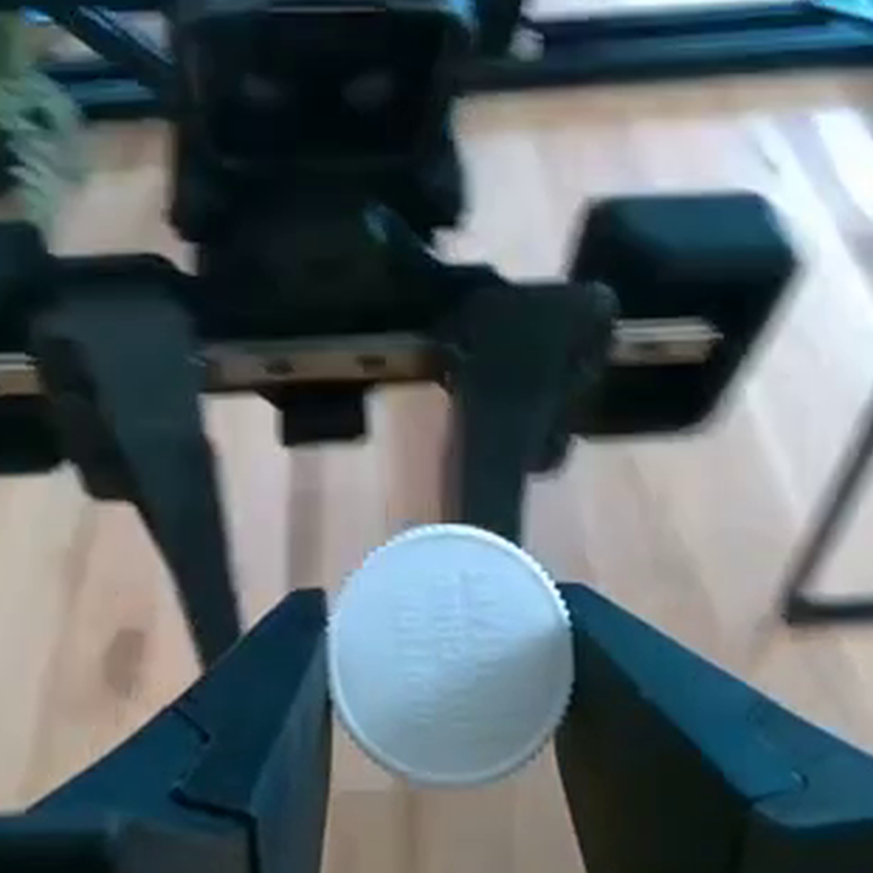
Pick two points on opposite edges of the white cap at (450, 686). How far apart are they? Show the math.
Physical size ≈ 2.6 cm
Endpoints: (450, 525), (450, 784)
Apparent size = 784 - 525 = 259 px
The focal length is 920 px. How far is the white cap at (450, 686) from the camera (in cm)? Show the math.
Distance from the camera = focal length * physical size / apparent size = 920 * 2.6 / 259 = 9.2 cm
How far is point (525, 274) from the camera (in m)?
0.517
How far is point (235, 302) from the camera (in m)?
0.182
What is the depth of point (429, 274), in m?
0.180
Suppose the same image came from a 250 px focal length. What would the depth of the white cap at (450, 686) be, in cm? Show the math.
Distance from the camera = focal length * physical size / apparent size = 250 * 2.6 / 259 = 2.5 cm
